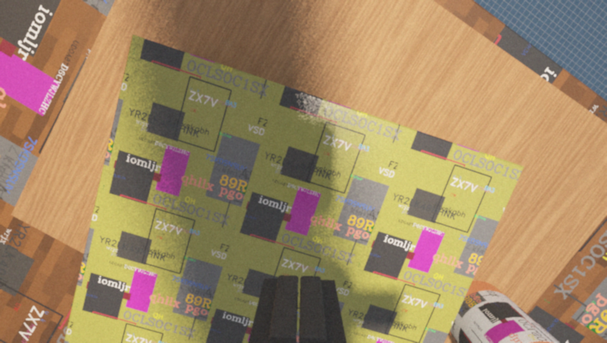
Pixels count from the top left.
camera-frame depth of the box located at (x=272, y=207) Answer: 178mm
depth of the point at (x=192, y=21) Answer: 223mm
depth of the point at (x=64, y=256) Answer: 253mm
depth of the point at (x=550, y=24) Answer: 1102mm
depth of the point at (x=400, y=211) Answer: 180mm
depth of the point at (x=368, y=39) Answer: 226mm
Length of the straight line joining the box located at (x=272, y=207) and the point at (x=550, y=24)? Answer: 1389mm
